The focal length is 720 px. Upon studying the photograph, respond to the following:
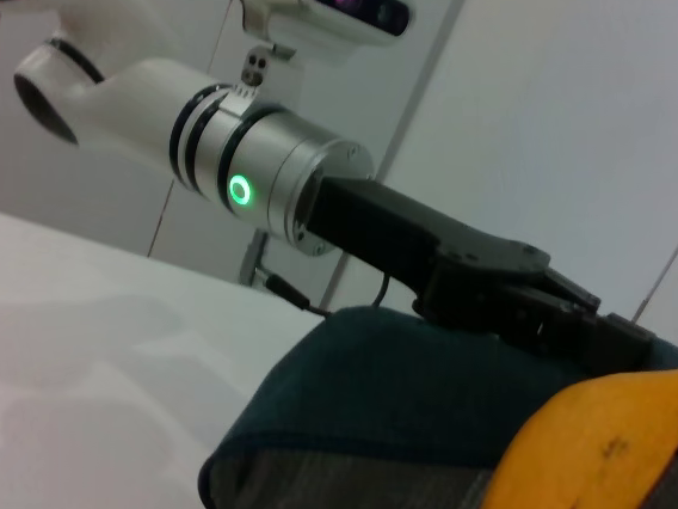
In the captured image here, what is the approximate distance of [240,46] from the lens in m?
1.219

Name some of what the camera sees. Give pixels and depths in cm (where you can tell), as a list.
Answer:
- bag (407, 375): 25.7 cm
- banana (611, 465)

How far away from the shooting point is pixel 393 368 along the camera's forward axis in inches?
10.14

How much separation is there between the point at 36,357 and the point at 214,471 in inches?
11.10

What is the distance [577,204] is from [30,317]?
1.562ft

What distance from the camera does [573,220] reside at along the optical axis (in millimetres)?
674

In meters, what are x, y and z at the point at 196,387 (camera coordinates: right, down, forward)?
(-0.104, 0.098, 0.534)

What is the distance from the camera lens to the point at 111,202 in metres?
1.462

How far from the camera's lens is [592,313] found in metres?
0.286

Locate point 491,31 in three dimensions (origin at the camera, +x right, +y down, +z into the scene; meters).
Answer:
(0.206, -0.302, 0.979)

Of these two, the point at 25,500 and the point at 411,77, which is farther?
the point at 411,77

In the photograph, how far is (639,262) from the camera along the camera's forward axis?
0.577 m

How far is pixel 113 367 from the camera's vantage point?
1.688 feet

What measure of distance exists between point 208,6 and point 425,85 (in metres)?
0.379

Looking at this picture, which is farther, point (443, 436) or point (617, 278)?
point (617, 278)

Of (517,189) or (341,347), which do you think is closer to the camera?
(341,347)

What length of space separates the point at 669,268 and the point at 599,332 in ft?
1.010

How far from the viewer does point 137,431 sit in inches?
18.35
